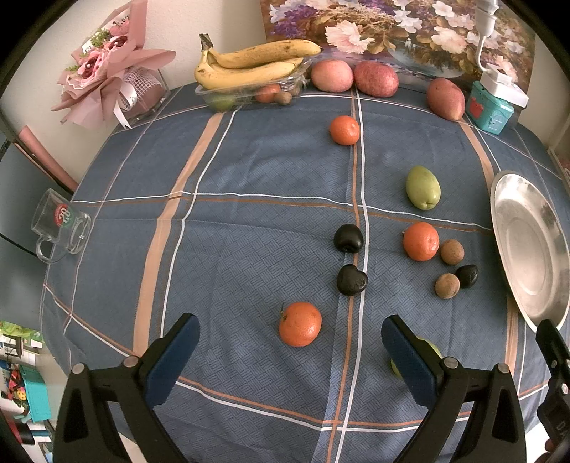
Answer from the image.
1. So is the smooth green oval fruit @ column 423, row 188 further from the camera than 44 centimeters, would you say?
no
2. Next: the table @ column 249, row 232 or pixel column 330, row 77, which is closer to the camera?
the table @ column 249, row 232
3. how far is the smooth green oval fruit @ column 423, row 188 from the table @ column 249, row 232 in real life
about 17.9 centimeters
